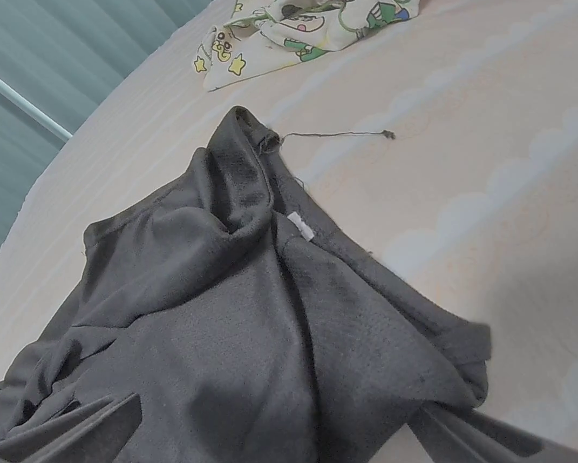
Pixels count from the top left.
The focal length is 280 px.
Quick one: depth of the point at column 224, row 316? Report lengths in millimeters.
119 millimeters
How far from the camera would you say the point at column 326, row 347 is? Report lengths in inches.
3.8 inches
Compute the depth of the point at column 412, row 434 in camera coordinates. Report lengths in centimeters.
7.6 centimeters
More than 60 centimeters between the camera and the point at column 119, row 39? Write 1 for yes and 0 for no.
1
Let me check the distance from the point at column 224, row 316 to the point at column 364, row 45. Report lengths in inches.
9.0 inches
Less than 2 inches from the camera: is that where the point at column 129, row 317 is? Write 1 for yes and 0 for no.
0
